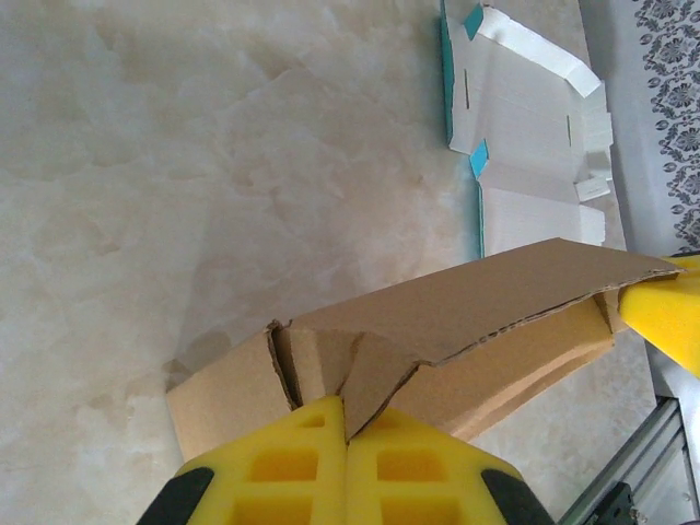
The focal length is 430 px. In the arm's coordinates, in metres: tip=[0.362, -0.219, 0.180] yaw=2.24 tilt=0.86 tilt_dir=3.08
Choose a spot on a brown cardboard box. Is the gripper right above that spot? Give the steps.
Brown cardboard box: pixel (455, 345)
Going straight down, the gripper lands at: (151, 368)
Gap right in the image ~ 0.009 m
Gap up in the image ~ 0.017 m
Image right, in the arm's axes = (cos(yaw), sin(yaw)) = (cos(2.24), sin(2.24)) = (-0.620, 0.784)
Image up, in the arm's axes = (-sin(yaw), cos(yaw)) = (-0.784, -0.620)
Move = gap right * image right + gap up * image up = 0.009 * (-0.620, 0.784) + 0.017 * (-0.784, -0.620) = (-0.019, -0.003) m
Goal = tip + move = (0.362, -0.219) + (-0.019, -0.003) = (0.343, -0.222) m
Length of the move = sqrt((-0.019)**2 + (-0.003)**2) = 0.019 m
Lined up (within 0.02 m)? 0.019 < 0.02, so yes
